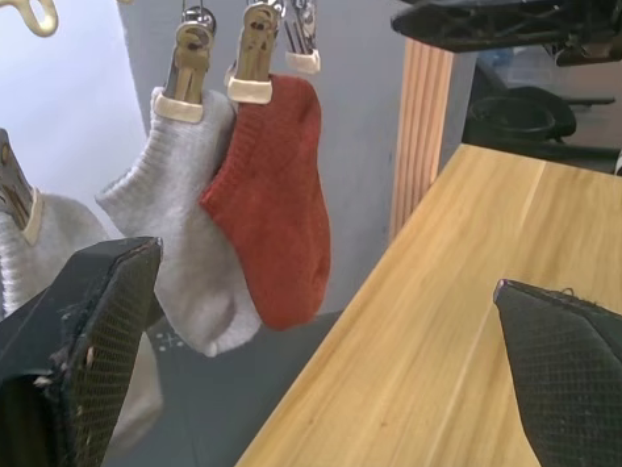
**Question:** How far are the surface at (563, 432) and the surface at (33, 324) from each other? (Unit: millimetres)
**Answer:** 81 mm

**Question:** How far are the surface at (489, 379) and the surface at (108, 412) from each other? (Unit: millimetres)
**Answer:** 330 mm

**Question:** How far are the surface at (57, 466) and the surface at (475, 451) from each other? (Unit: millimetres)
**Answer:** 305 mm

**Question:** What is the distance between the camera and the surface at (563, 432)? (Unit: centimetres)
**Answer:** 8.2 cm

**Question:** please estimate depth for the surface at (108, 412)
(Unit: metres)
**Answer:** 0.076 m

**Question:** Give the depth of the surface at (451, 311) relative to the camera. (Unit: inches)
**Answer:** 16.3 in

